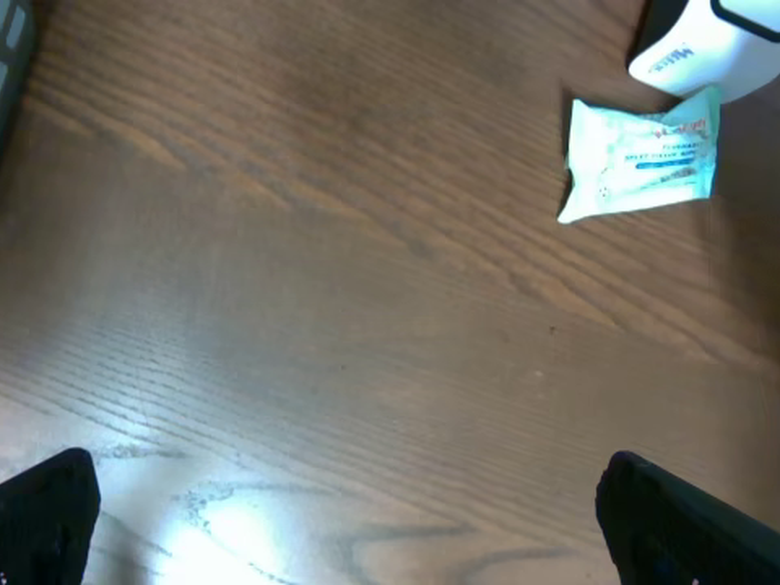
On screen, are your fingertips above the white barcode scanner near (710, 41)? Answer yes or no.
No.

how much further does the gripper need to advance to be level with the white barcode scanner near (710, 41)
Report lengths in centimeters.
It's 31.8 cm.

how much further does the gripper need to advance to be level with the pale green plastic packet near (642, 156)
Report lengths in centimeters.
It's 33.0 cm.

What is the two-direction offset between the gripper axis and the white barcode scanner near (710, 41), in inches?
Move 9.7 in right and 2.8 in up.

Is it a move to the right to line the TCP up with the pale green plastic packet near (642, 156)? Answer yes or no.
yes

